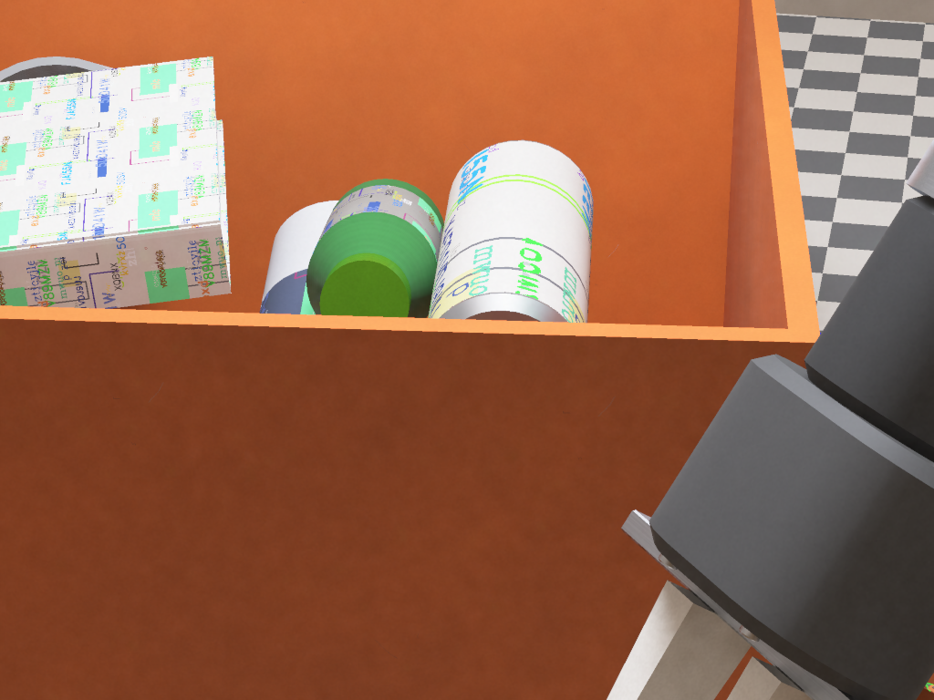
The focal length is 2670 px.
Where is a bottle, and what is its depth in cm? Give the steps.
Location: (377, 253)
Edge pixels: (318, 241), (437, 260)
Size in pixels = sqrt((437 - 318)^2 + (260 - 241)^2) = 121 px
Physical size: about 4.2 cm
Depth = focal length * physical size / size in pixels = 2670 * 4.2 / 121 = 92.7 cm
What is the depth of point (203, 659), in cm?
75.2
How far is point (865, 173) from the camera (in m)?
1.413
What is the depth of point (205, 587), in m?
0.742
